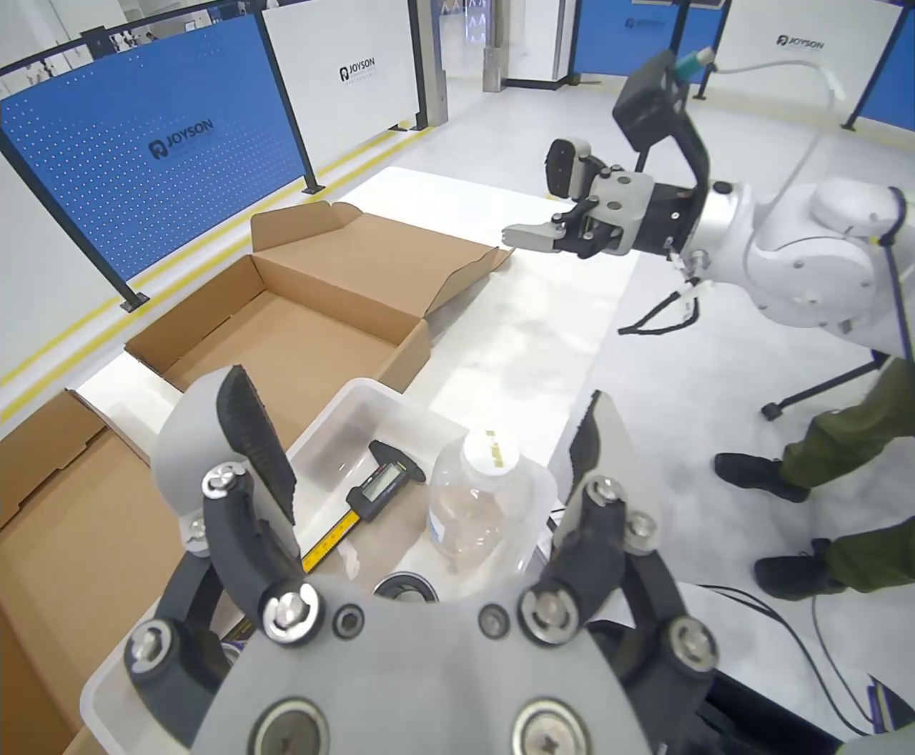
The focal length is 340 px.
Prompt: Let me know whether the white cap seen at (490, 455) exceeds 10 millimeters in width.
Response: yes

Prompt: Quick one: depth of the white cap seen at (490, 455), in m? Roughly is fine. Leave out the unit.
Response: 0.17

